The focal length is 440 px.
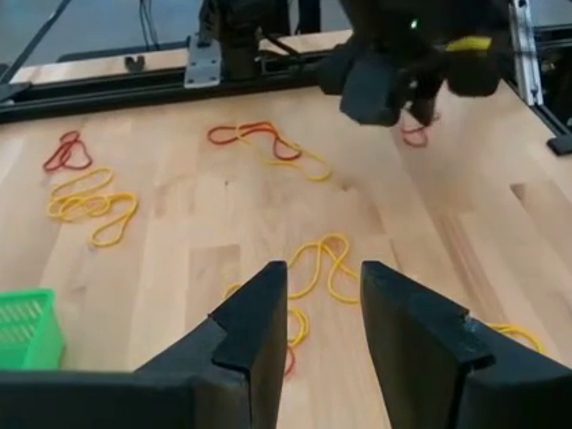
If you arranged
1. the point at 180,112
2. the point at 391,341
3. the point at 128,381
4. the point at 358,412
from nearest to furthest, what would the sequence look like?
1. the point at 128,381
2. the point at 391,341
3. the point at 358,412
4. the point at 180,112

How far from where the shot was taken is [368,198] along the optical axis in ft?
1.490

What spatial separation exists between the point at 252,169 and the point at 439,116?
0.807 ft

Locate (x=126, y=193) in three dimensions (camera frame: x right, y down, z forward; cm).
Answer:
(-17.8, -2.3, 48.7)

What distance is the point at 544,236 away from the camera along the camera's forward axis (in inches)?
15.82

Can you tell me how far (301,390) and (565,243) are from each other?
27.3cm

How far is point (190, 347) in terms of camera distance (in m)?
0.064

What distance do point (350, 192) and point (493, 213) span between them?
141 millimetres

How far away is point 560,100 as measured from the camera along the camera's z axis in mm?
665

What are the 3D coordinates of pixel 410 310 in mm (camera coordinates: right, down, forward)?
(22, 17, 77)

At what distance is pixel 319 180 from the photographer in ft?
1.578

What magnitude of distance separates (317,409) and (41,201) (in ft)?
1.251

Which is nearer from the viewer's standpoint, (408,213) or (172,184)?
(408,213)

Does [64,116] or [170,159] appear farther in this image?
[64,116]

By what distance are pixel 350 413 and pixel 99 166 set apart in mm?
405

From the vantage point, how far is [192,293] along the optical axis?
38.6 centimetres

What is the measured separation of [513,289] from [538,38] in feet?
1.551

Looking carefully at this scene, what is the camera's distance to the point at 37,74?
0.705 meters

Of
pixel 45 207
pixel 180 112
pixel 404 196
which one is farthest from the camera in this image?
pixel 180 112

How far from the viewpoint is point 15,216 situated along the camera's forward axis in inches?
18.75

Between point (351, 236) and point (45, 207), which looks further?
point (45, 207)

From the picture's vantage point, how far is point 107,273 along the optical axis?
0.409m

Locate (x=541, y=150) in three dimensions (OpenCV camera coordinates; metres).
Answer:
(0.288, -0.072, 0.490)
